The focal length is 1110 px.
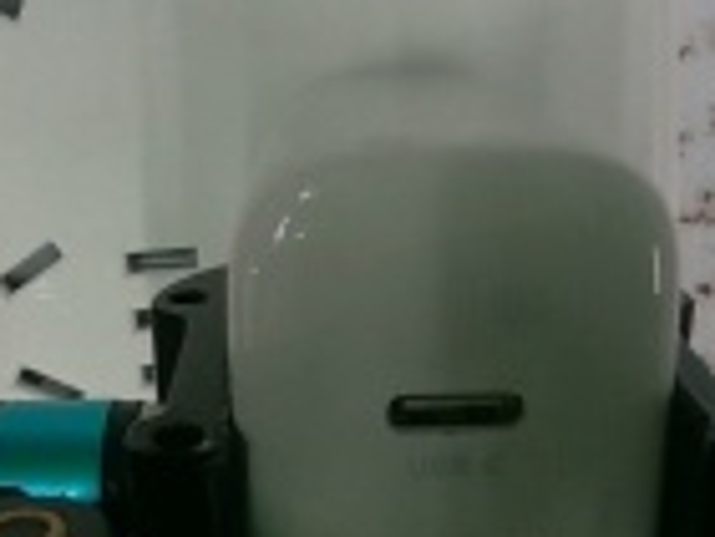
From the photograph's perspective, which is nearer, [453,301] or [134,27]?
[453,301]

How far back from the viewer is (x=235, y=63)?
0.11 metres

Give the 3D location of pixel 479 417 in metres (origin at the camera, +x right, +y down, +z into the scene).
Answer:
(0.009, 0.011, 0.083)

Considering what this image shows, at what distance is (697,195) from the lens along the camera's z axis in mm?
149

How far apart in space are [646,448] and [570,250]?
0.67 inches

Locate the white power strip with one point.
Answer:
[245, 32]

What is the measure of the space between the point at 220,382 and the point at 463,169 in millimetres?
26

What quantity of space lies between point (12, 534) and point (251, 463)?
0.02 meters

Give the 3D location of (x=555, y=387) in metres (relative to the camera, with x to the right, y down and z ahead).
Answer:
(0.015, 0.009, 0.083)

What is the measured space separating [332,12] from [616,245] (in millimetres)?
45

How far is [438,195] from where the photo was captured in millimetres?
81

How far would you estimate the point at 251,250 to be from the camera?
0.08m

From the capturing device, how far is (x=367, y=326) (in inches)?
3.23

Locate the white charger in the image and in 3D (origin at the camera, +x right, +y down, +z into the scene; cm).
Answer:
[458,488], at (0.8, 1.7, 8.4)

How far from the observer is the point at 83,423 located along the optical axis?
0.292 ft

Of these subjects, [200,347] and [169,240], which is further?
[169,240]

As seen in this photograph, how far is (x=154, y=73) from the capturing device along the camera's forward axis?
0.373ft

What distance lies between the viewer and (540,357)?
0.08 m
